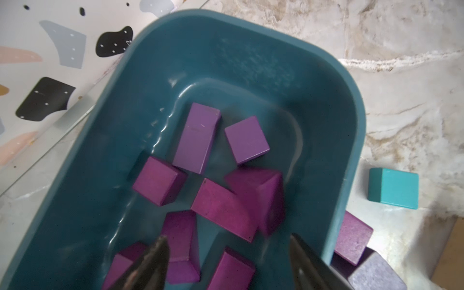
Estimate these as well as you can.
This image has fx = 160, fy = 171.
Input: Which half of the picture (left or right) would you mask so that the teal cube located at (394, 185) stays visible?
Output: left
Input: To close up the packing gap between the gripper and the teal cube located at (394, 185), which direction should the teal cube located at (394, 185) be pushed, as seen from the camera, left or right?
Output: left
